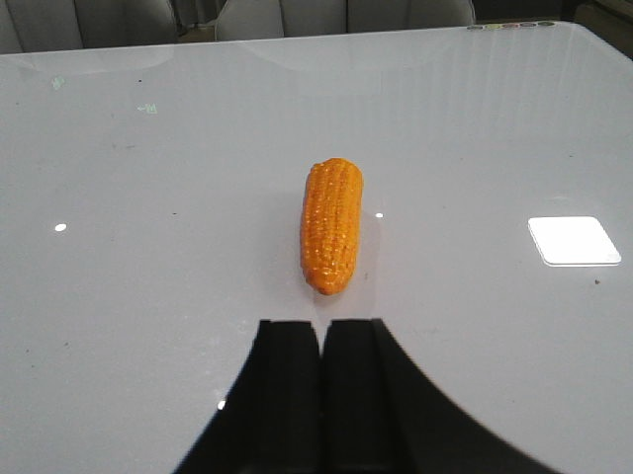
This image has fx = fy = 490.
Question: Before I do anything, I need to know how wide the whole corn near column 331, row 225 is. Give it in mm.
Answer: ~42 millimeters

